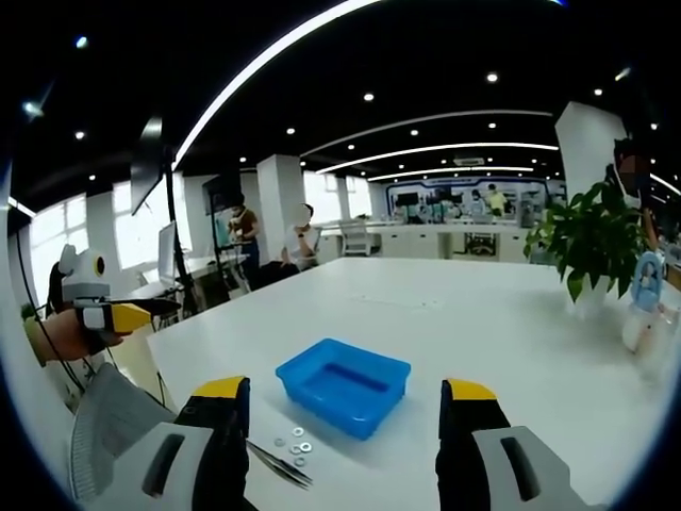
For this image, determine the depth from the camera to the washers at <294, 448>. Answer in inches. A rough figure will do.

8 in

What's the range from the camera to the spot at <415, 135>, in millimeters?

3753 mm

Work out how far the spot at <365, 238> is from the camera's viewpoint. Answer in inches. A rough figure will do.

118 in

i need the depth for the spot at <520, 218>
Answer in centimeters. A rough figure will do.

221 cm

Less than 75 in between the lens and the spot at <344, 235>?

no

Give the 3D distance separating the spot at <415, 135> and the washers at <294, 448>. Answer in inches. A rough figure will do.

191 in

